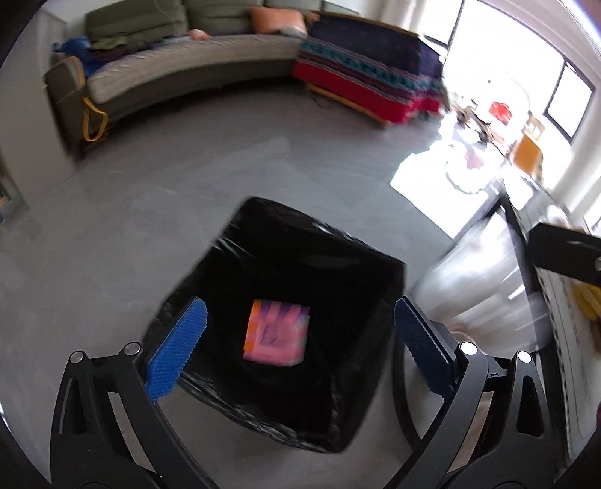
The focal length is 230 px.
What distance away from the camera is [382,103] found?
113.4 cm

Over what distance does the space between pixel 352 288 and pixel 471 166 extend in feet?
5.54

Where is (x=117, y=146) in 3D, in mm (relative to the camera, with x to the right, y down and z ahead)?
(-960, -492, 844)

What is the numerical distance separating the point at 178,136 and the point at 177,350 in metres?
1.15

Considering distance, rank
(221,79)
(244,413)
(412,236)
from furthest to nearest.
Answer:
(221,79), (412,236), (244,413)

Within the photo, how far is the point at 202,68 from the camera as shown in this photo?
941 millimetres

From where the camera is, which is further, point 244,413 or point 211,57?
point 211,57

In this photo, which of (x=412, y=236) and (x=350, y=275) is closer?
(x=350, y=275)

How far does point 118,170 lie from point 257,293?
2.851 feet

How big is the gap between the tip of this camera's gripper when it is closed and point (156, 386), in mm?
91

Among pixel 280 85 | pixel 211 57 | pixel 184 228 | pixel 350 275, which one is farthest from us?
pixel 280 85

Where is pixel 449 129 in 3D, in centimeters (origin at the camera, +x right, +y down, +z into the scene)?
(150.9, -112.7, 180.7)

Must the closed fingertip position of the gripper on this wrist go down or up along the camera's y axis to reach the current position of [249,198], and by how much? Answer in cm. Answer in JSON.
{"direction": "up", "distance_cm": 11.4}

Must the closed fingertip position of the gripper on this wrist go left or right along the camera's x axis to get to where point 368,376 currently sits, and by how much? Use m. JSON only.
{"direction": "right", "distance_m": 0.095}

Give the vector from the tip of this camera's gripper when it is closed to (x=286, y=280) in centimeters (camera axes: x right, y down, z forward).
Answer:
(-3.1, 4.7, 34.2)

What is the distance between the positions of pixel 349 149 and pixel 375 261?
832mm

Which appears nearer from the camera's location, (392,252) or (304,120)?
(392,252)

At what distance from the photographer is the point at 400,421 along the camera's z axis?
15.35 inches

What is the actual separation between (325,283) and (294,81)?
6.082ft

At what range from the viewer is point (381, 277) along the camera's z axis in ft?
1.22

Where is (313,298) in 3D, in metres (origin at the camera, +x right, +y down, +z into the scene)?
(0.024, 0.117, 0.462)

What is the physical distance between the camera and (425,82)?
3.795 ft

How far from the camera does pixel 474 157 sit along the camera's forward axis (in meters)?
1.54

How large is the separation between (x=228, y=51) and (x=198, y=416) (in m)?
1.57

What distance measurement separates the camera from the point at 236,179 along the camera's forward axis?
2.614 feet

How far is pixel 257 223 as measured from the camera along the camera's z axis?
43.1cm

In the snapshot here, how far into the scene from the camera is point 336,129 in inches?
46.04
